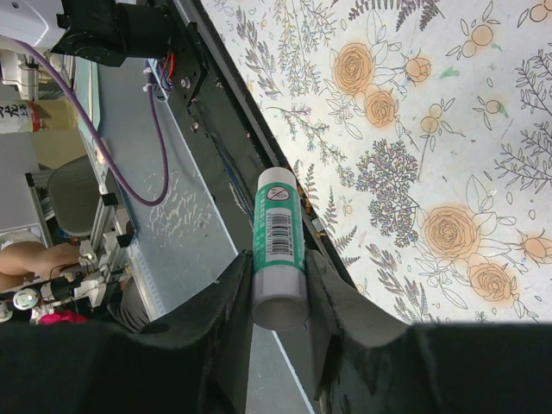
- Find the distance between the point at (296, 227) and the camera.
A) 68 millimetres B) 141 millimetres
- B) 141 millimetres
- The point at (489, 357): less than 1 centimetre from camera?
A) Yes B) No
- B) No
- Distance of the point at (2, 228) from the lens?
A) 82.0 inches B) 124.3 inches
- A) 82.0 inches
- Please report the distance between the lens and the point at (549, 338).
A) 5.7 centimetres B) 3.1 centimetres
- B) 3.1 centimetres
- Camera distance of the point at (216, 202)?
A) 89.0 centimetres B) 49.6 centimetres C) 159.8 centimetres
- B) 49.6 centimetres
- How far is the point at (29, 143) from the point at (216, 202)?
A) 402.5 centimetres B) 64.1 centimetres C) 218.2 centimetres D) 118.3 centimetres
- C) 218.2 centimetres
